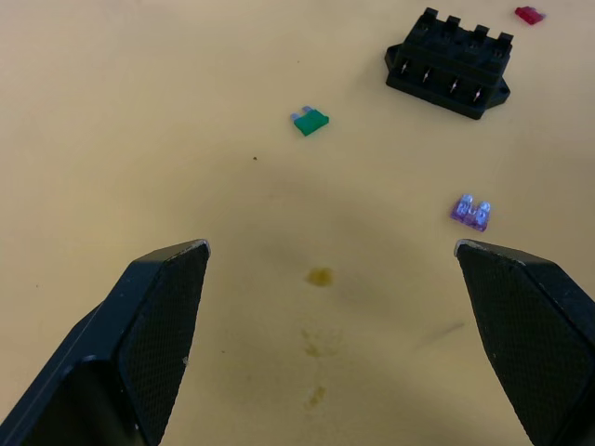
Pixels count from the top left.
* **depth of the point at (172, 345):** 8 cm.
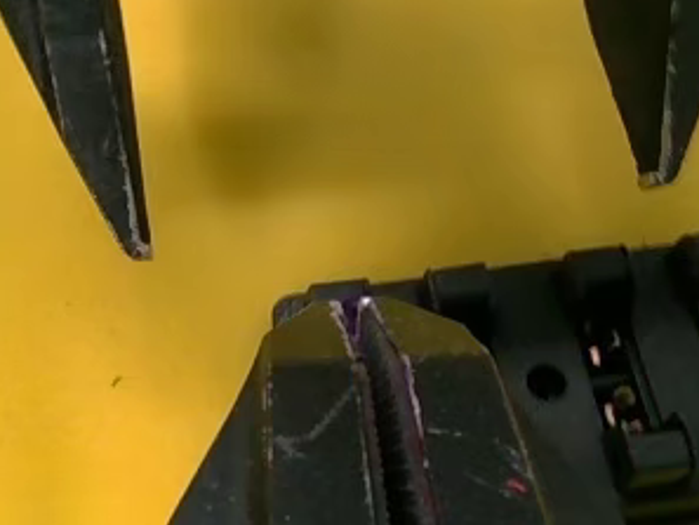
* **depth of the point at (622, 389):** 12 cm.
